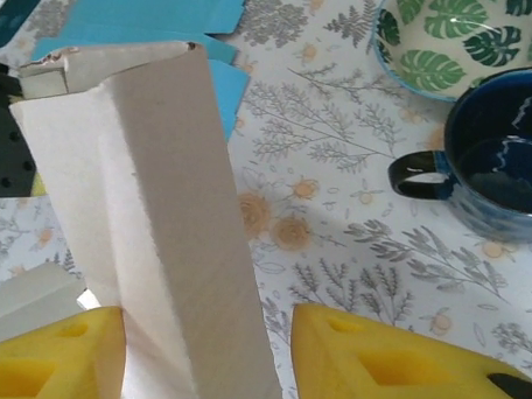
- Which side would I find the leaf-pattern bowl at [456, 26] on relative to my fingers, left or right?
- Right.
- Is the fingertip distance to the dark blue mug at [515, 160] shorter than 10 centimeters?
- No.
- Give me the range from the camera to the leaf-pattern bowl at [456, 26]. A rough figure will do.
- Around 36 centimeters.
